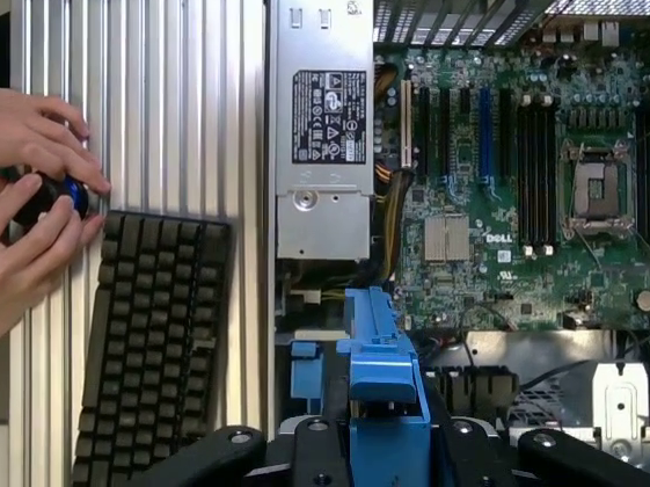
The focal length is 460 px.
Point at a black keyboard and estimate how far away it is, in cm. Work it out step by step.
Position in the image: (161, 296)
Opposite edges: (89, 346), (213, 363)
Apparent size = √((213 − 89)² + (363 − 346)²) = 125 px
Real size ≈ 12.2 cm
Depth = focal length × real size ÷ apparent size = 460 × 12.2 ÷ 125 = 44.9 cm
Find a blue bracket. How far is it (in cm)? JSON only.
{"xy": [389, 443], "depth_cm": 10.2}
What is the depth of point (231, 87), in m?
0.481
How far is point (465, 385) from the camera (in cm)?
39.0
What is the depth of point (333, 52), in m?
0.313
